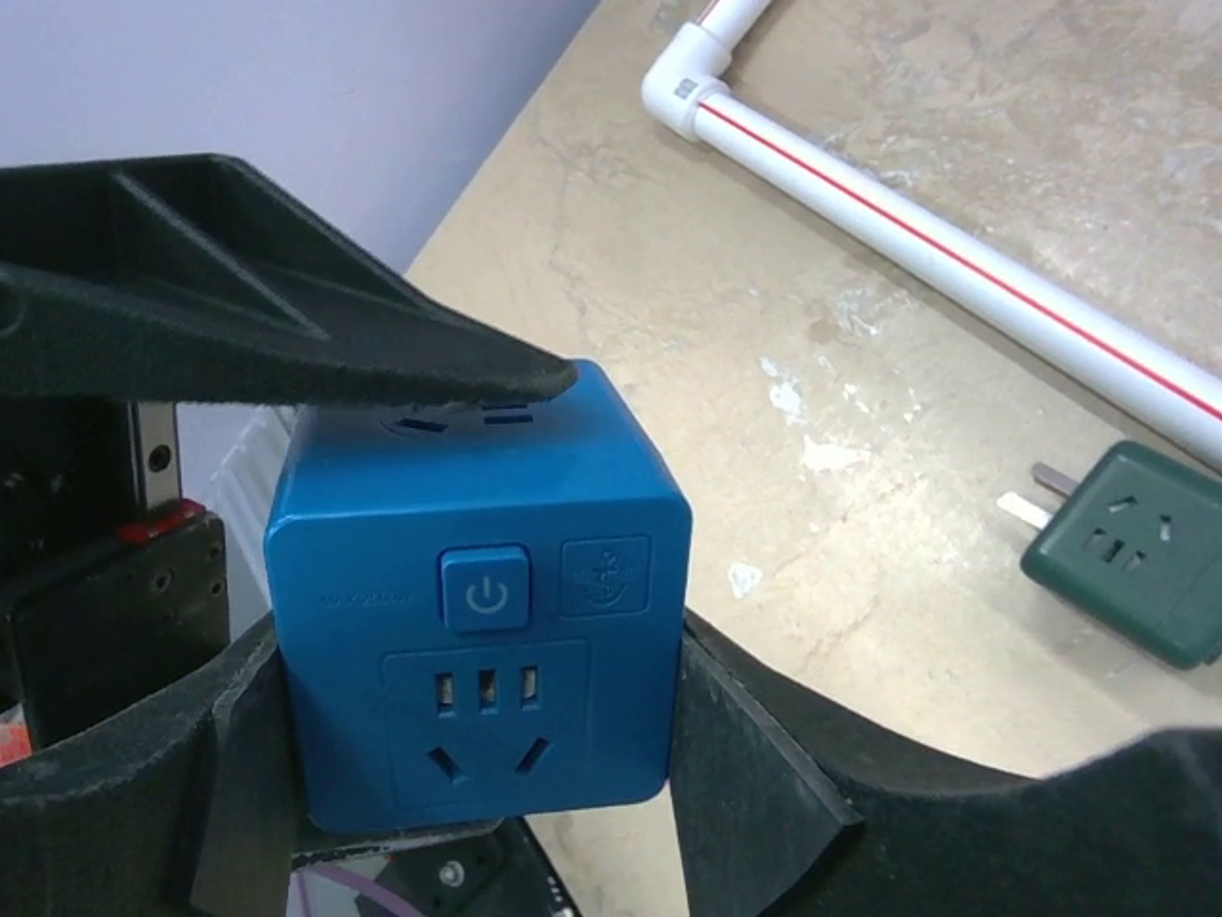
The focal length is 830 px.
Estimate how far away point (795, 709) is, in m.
0.090
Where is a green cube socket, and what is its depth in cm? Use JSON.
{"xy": [1163, 553], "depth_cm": 26.2}
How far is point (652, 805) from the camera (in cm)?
40.9
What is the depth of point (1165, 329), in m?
0.319
